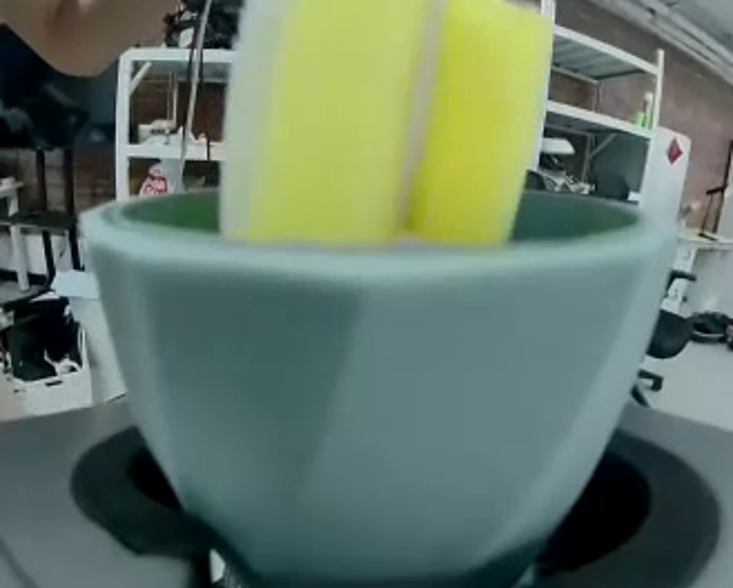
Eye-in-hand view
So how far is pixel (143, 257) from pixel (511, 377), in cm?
9.9 centimeters
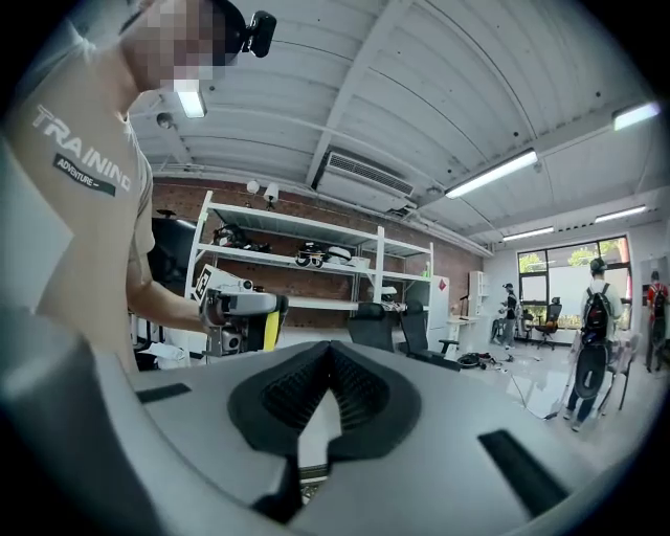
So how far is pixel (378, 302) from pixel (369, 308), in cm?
19.6 centimeters
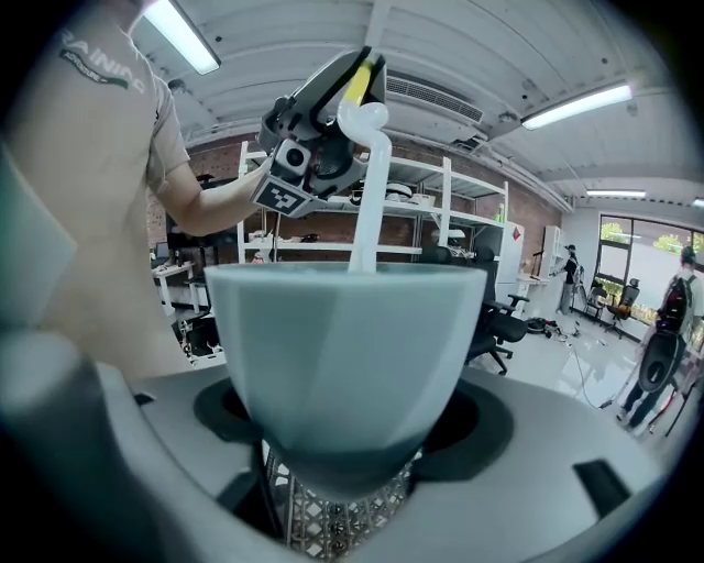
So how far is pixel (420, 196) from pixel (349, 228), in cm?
93.2 centimeters
